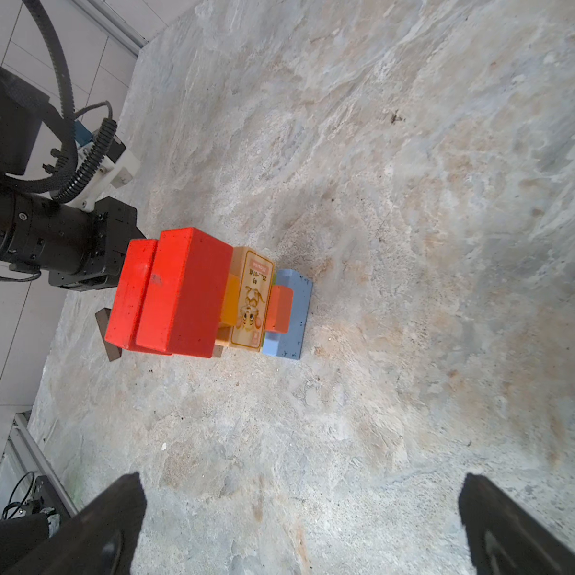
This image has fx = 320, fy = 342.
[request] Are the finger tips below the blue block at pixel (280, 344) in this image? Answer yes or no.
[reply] Yes
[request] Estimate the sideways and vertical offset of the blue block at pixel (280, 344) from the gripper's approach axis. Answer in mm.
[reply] Left: 12 millimetres; down: 37 millimetres
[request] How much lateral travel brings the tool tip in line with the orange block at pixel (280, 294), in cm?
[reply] Left: 1 centimetre
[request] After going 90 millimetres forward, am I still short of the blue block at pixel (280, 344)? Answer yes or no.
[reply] Yes
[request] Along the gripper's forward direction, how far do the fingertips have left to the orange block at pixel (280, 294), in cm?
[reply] 14 centimetres
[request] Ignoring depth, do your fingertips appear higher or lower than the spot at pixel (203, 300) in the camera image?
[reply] Lower
